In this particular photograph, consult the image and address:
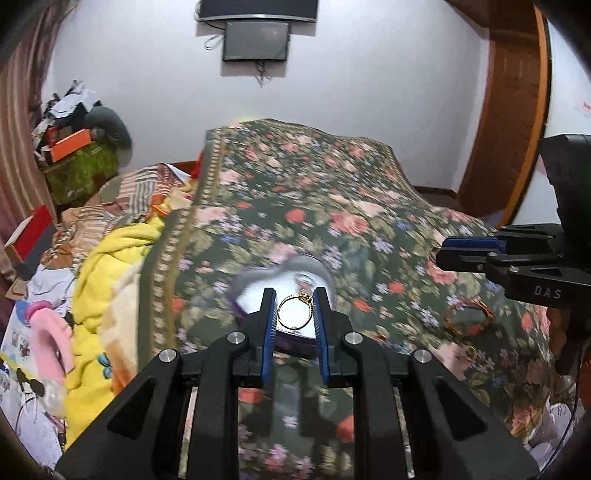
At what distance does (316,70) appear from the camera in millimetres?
1201

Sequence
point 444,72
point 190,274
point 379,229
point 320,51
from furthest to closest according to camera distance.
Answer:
point 444,72 > point 320,51 > point 379,229 > point 190,274

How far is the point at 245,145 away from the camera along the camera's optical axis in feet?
2.11

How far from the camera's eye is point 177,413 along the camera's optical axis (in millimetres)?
48

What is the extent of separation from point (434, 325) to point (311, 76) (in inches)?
60.83

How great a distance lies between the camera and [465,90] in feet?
4.35

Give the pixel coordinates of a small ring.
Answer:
[470, 352]

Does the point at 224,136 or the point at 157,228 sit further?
the point at 224,136

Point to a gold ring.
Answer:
(294, 312)

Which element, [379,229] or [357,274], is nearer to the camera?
[357,274]

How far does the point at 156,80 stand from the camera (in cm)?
99.8

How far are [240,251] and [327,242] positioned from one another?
0.366 feet

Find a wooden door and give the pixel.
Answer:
(510, 111)

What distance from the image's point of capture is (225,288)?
23.3 centimetres

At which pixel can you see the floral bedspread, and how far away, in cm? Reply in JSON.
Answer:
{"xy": [332, 207], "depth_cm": 35.0}

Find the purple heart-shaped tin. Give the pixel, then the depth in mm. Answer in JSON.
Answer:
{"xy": [251, 281], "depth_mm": 222}

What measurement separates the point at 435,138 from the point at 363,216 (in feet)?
6.37

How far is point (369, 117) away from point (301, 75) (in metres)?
0.60

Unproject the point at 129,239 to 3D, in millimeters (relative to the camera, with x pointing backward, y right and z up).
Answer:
(-334, -306, -3)

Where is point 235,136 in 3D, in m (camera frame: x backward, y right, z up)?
(-0.647, -0.192, 0.318)

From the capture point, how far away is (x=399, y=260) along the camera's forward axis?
289 millimetres

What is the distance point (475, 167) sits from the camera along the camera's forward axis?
5.280 feet
